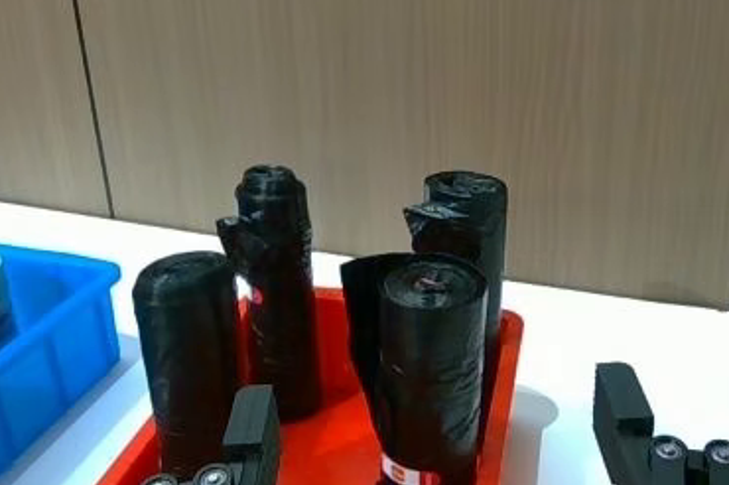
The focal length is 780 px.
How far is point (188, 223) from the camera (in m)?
0.741
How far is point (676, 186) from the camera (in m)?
0.583
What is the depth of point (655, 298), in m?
0.623
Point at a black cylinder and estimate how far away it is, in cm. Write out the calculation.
Pixel: (182, 294)
Edges: (147, 370), (237, 360)
Size in the image = √((237 − 147)² + (370 − 360)²) = 91 px
Real size ≈ 3.9 cm
Distance from the camera = focal length × real size / size in the image = 780 × 3.9 / 91 = 33.4 cm
